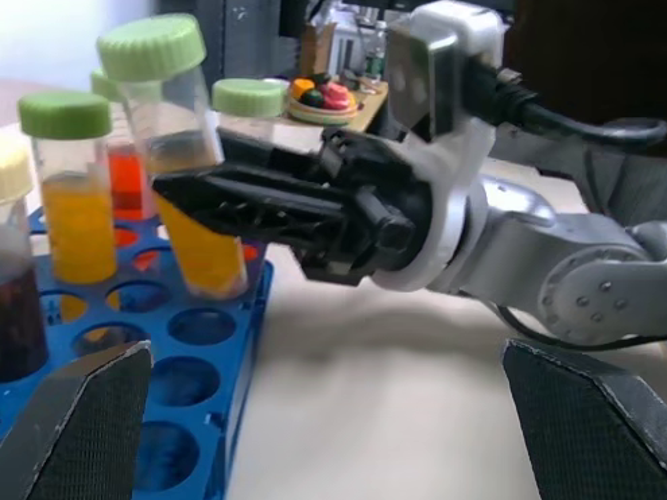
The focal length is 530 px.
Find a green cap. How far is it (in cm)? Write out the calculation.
Position in the image: (159, 47)
Edge pixels: (103, 63), (200, 36)
Apparent span = √((200 - 103)² + (63 - 36)²) = 101 px
Physical span ≈ 3.4 cm
Distance from the camera = focal length · physical span / apparent span = 530 · 3.4 / 101 = 17.8 cm
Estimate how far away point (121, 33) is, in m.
0.18
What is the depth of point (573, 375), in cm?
7.9
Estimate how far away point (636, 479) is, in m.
0.07
